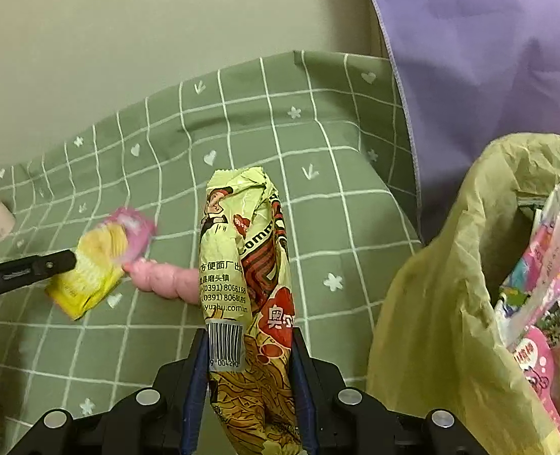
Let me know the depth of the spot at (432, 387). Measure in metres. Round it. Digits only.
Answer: 0.12
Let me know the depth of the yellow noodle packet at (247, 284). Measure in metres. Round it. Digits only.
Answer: 0.11
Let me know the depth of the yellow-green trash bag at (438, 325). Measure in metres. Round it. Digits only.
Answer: 0.13
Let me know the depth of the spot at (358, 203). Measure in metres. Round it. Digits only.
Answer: 0.25
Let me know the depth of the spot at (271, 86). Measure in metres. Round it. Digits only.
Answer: 0.31
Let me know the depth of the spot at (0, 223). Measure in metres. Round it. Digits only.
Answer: 0.31
